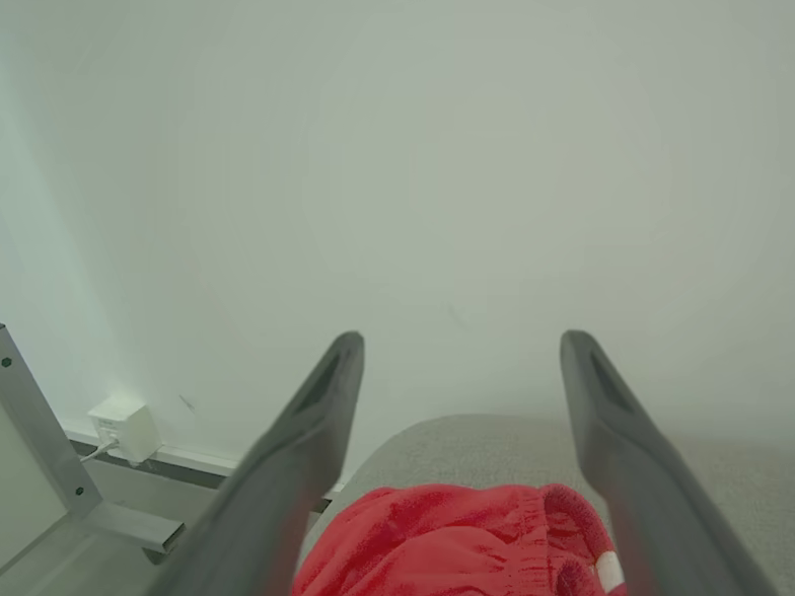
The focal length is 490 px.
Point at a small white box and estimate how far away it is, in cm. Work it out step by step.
Location: (123, 418)
Edge pixels: (111, 398), (141, 461)
Size in the image = √((141 − 111)² + (461 − 398)²) = 70 px
Physical size ≈ 12.1 cm
Distance from the camera = focal length × physical size ÷ size in the image = 490 × 12.1 ÷ 70 = 84.7 cm
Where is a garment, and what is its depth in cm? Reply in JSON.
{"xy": [451, 588], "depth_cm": 22.5}
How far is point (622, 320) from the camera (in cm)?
48.1
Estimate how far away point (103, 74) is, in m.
0.571
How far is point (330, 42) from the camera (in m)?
0.467
